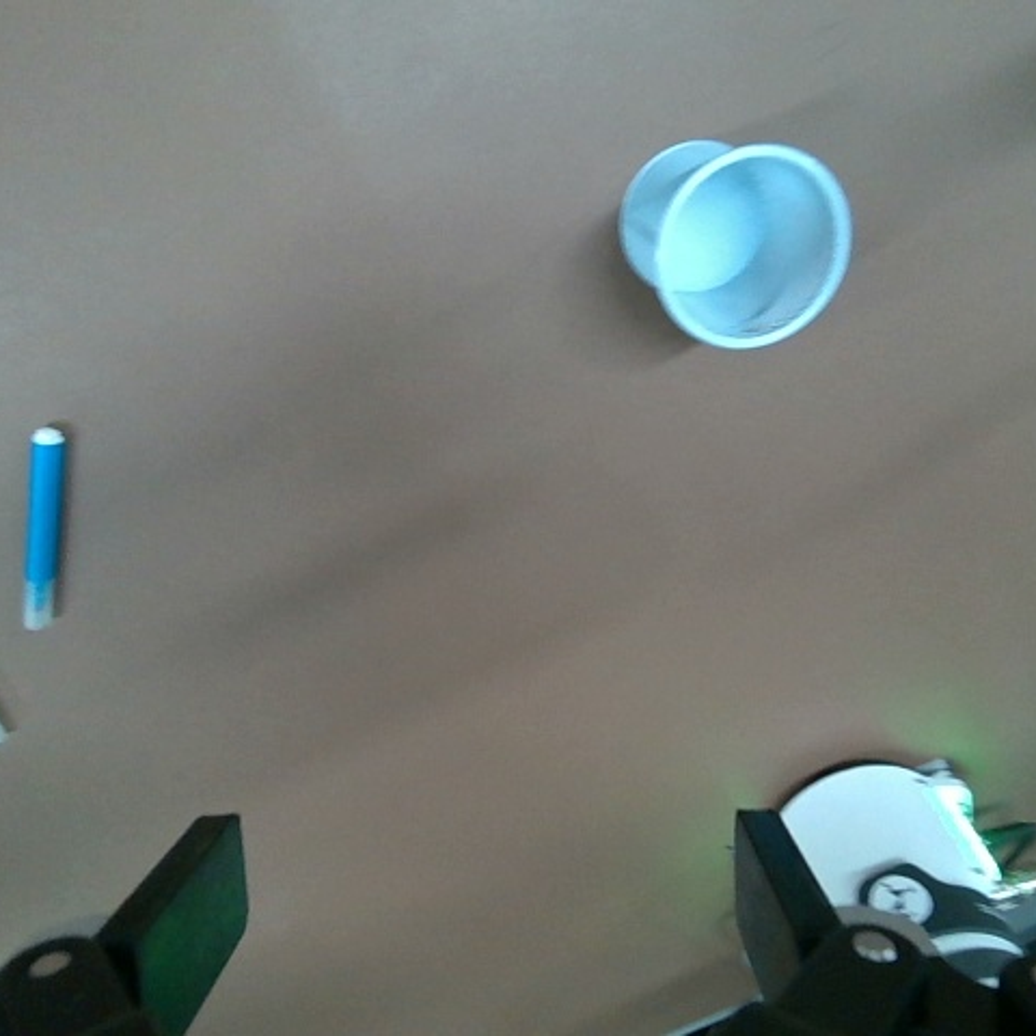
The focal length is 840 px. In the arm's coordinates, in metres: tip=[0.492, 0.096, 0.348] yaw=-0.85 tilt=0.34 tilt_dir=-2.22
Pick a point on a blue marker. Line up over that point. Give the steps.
Blue marker: pixel (48, 441)
Going straight down, the gripper lands at: (473, 357)
Error right in the picture ≈ -0.240 m
Error up in the picture ≈ -0.034 m
Picture right, in the arm's axes = (cos(yaw), sin(yaw)) = (cos(-0.85), sin(-0.85)) = (0.660, -0.751)
Picture up, in the arm's axes = (-sin(yaw), cos(yaw)) = (0.751, 0.660)
Move = error right * picture right + error up * picture up = -0.240 * (0.660, -0.751) + (-0.034) * (0.751, 0.660) = (-0.184, 0.158) m
New position = tip + move = (0.492, 0.096) + (-0.184, 0.158) = (0.308, 0.254) m
Distance to move = sqrt((-0.184)^2 + 0.158^2) = 0.243 m
Lined up to begin with (within 0.02 m)? 0.243 >= 0.02, so no
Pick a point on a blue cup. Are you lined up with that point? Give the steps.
Blue cup: pixel (739, 232)
Going straight down, the gripper lands at: (473, 357)
Error right in the picture ≈ 0.149 m
Error up in the picture ≈ 0.067 m
Picture right, in the arm's axes = (cos(yaw), sin(yaw)) = (cos(-0.85), sin(-0.85)) = (0.660, -0.751)
Picture up, in the arm's axes = (-sin(yaw), cos(yaw)) = (0.751, 0.660)
Move = error right * picture right + error up * picture up = 0.149 * (0.660, -0.751) + 0.067 * (0.751, 0.660) = (0.149, -0.068) m
New position = tip + move = (0.492, 0.096) + (0.149, -0.068) = (0.641, 0.028) m
Distance to move = sqrt(0.149^2 + (-0.068)^2) = 0.164 m
Lined up (within 0.02 m)? 0.164 >= 0.02, so no
